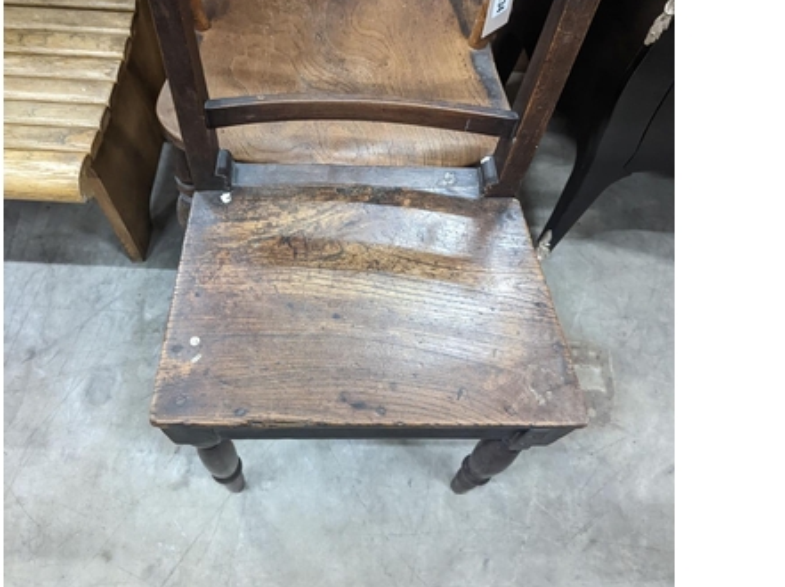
Compute the depth of the plank seat seen at column 362, row 319 in camera coordinates.
74.6cm.
closest to cam between the white paper tag and the surface at column 556, row 584?
The white paper tag.
The surface at column 221, row 372 from the plank seat seen at column 362, row 319, distance?
14.5cm.
